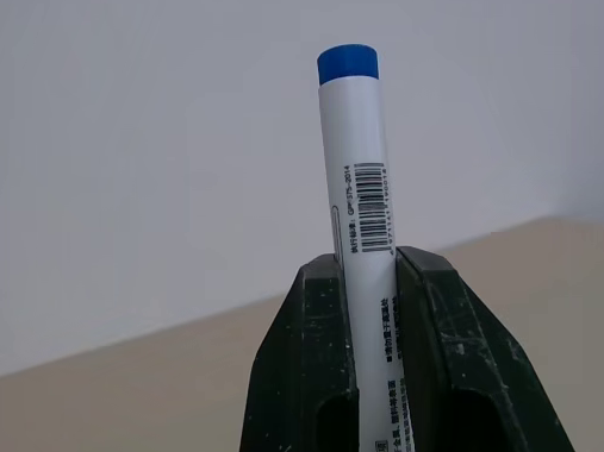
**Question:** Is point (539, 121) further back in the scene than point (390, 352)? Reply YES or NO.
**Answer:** YES

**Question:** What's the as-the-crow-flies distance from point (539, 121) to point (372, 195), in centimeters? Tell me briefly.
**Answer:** Measured point to point, point (539, 121) and point (372, 195) are 83.0 centimeters apart.

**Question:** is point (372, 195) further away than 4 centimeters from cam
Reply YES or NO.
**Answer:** YES

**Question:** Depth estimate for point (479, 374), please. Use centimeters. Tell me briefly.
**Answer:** In camera coordinates, point (479, 374) has a depth of 6.0 centimeters.

